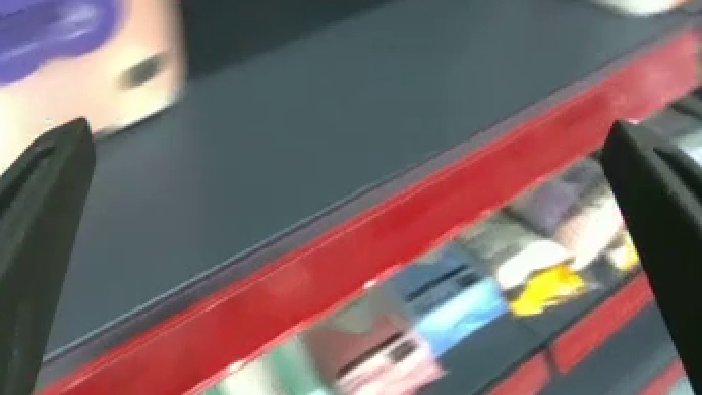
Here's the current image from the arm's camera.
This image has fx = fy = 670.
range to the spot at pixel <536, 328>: 79 centimeters.
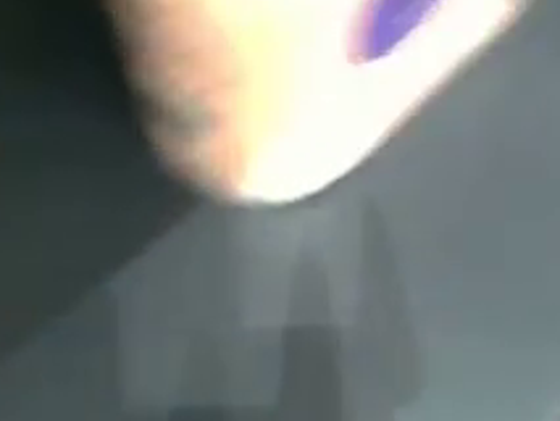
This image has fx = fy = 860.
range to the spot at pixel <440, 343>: 28 centimeters.
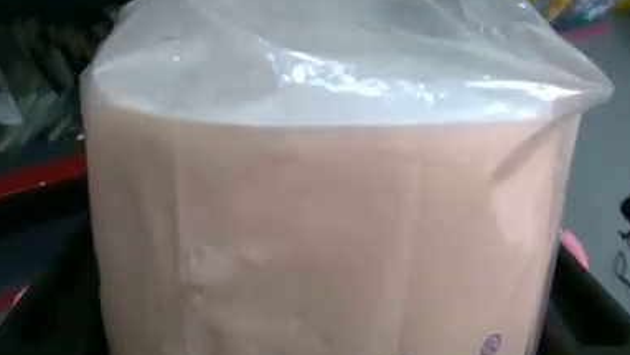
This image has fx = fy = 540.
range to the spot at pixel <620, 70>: 323 centimeters.
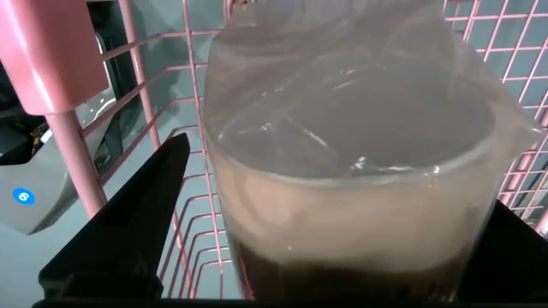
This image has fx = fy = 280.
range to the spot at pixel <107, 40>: 56 centimeters.
